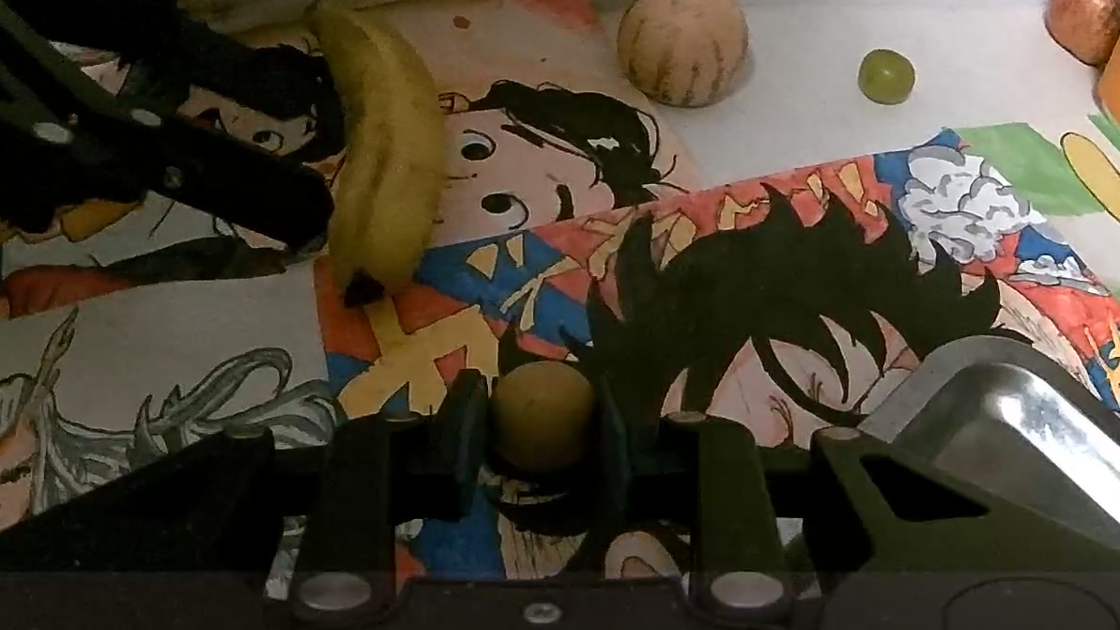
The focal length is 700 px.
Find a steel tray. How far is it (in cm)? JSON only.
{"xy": [1032, 419], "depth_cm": 16.8}
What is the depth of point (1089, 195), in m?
0.251
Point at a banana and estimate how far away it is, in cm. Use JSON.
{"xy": [385, 156], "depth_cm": 18.9}
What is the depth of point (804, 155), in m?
0.257
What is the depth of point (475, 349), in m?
0.190
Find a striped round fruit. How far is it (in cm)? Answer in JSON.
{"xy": [682, 40], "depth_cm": 25.1}
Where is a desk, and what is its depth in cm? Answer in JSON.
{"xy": [957, 62], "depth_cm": 31.8}
